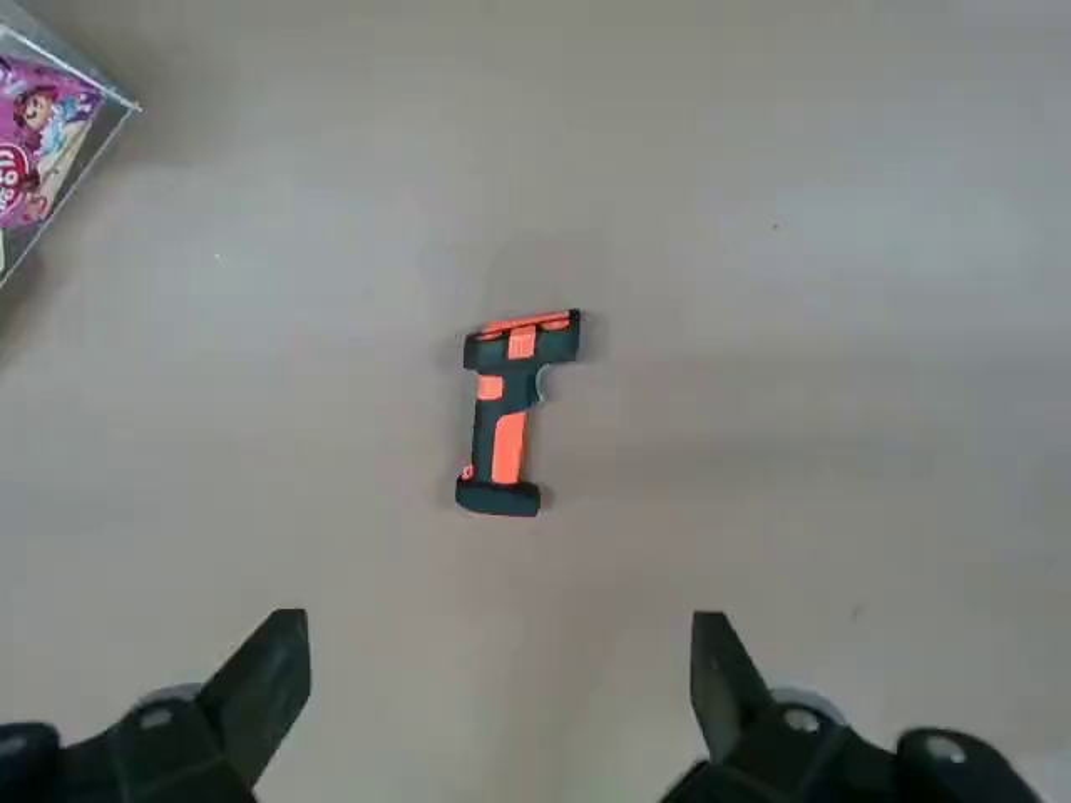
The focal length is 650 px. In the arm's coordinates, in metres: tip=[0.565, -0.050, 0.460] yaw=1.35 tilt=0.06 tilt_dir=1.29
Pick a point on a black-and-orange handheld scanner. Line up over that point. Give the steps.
Black-and-orange handheld scanner: pixel (507, 352)
Going straight down, the gripper lands at: (509, 405)
Offset right in the picture ≈ -0.001 m
Offset up in the picture ≈ 0.048 m
Picture right, in the arm's axes = (cos(yaw), sin(yaw)) = (cos(1.35), sin(1.35)) = (0.219, 0.976)
Picture up, in the arm's axes = (-sin(yaw), cos(yaw)) = (-0.976, 0.219)
Move = offset right × picture right + offset up × picture up = -0.001 × (0.219, 0.976) + 0.048 × (-0.976, 0.219) = (-0.047, 0.010) m
New position = tip + move = (0.565, -0.050) + (-0.047, 0.010) = (0.518, -0.040) m
Length of the move = √((-0.047)² + 0.010²) = 0.048 m
Lined up to begin with (within 0.02 m)? 0.048 ≥ 0.02, so no
